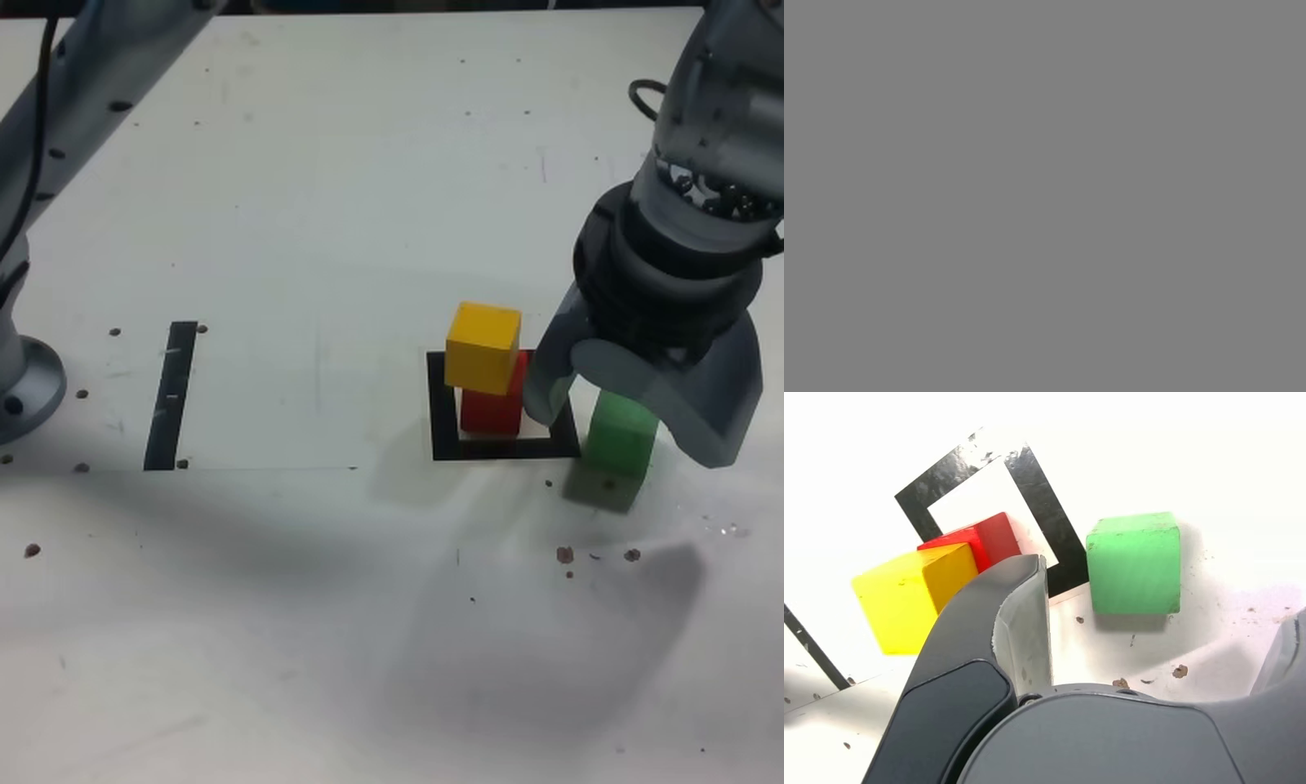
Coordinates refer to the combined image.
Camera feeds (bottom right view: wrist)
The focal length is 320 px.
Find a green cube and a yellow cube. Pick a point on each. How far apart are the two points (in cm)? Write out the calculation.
Green cube: at (1134, 563), depth ≈ 13.8 cm
Yellow cube: at (910, 596), depth ≈ 13.1 cm
Gap in the image plane ≈ 9.5 cm
Depth gap = 13.8 - 13.1 = 0.7 cm
Total distance = √(gap in the image plane² + depth gap²) = √(9.5² + 0.7²) = 9.5 cm
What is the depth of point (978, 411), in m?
0.17
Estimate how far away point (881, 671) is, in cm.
28.2
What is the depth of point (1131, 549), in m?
0.14
